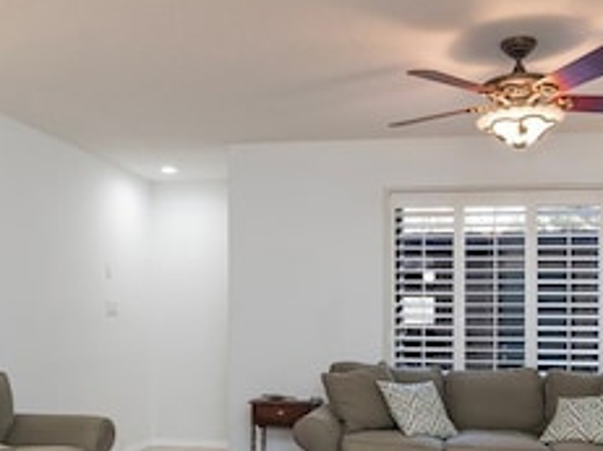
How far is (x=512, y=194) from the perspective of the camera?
5.67 meters

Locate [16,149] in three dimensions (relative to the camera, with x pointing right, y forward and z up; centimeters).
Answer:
(-197, 563, 50)

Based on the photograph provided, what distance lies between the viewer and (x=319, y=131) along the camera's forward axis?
5700 mm

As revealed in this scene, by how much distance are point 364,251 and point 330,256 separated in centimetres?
27

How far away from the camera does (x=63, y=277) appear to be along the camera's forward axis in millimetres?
6127

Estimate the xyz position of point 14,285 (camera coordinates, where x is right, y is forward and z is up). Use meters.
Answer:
(-1.99, 5.51, -0.45)

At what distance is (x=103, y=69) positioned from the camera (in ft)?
14.7

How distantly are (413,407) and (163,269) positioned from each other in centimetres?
364

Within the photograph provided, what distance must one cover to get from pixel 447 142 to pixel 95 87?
2.56 metres

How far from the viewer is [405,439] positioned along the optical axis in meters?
4.53

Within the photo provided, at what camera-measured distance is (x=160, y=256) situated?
771cm

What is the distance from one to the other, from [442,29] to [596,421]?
8.39 feet

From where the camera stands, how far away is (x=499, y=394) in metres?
4.99

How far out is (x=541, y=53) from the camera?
3863 millimetres

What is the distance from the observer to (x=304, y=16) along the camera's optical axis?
361cm

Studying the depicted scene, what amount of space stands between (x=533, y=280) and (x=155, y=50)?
3.14 m

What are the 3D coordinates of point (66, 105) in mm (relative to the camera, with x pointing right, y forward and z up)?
(-1507, 5239, 753)

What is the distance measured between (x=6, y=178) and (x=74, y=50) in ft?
5.47
